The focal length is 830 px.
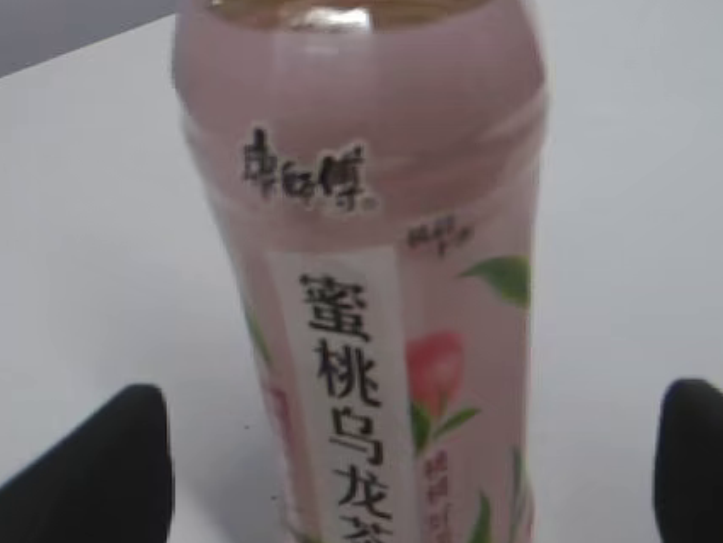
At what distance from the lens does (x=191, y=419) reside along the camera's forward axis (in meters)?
0.277

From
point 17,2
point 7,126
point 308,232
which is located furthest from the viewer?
point 17,2

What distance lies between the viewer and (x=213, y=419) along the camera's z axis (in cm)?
27.6

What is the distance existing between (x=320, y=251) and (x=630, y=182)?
25.7 cm

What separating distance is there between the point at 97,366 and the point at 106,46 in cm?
27.1

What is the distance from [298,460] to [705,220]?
22.4 cm

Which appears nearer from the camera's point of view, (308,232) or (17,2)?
(308,232)

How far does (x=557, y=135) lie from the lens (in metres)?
0.382

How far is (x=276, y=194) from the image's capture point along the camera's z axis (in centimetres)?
12.1

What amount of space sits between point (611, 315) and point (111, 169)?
0.238 m

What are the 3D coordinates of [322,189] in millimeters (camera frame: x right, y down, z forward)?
(-6, -12, 118)

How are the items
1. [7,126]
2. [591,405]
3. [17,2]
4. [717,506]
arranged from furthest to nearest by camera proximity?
[17,2]
[7,126]
[591,405]
[717,506]

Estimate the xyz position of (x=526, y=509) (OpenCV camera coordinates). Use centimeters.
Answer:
(3.8, 5.5, 19.9)

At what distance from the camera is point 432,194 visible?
11.8 cm

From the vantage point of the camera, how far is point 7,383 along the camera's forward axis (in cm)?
29.7

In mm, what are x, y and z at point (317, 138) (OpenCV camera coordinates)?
(-6, -18, 114)

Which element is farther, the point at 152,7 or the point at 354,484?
the point at 152,7

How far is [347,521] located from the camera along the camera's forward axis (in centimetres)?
17.5

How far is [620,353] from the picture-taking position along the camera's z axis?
0.919 feet

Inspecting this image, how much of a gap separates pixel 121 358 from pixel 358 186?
0.206 metres

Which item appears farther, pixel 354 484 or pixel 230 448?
pixel 230 448

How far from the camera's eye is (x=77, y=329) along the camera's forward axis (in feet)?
1.034

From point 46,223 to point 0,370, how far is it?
0.280ft
